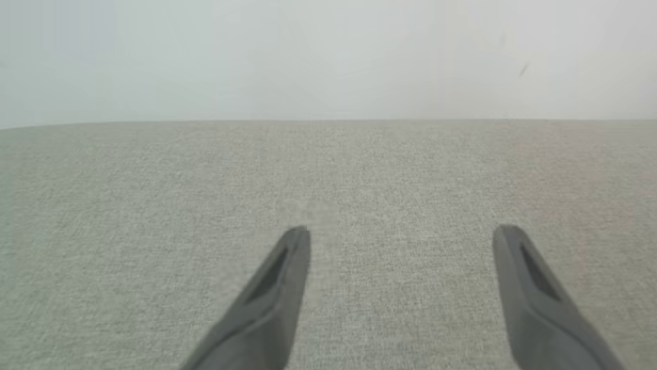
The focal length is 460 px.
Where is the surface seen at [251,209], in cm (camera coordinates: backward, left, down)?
(-26.5, 4.2, 1.4)

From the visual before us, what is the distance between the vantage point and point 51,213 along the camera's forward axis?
0.278 m

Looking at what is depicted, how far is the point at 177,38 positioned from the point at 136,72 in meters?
0.060

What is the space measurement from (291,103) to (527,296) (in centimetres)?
49.5

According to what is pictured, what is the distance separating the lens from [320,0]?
0.507 metres

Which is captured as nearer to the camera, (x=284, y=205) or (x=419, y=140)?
(x=284, y=205)

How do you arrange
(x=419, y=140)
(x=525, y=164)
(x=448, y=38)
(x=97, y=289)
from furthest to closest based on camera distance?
1. (x=448, y=38)
2. (x=419, y=140)
3. (x=525, y=164)
4. (x=97, y=289)

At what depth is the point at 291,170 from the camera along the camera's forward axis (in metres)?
0.305

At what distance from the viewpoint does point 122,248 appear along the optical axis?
24.4cm

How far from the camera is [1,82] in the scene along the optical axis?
21.34 inches

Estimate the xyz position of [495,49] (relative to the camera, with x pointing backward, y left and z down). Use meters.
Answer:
(-0.530, -0.197, -0.160)

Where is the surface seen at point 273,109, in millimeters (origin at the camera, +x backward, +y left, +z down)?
(-561, 62, -87)

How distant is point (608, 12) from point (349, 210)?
0.459 meters

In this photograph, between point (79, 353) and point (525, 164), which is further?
point (525, 164)

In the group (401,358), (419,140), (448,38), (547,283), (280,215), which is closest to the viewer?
(547,283)

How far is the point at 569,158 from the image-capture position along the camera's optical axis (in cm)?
31.3

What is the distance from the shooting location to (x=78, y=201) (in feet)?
0.947

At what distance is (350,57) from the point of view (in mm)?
535

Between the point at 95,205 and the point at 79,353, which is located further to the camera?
the point at 95,205

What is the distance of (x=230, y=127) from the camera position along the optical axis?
37.9 cm

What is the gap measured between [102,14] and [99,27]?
0.014 m

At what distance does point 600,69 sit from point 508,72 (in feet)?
0.395

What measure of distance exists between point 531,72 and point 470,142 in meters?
0.266
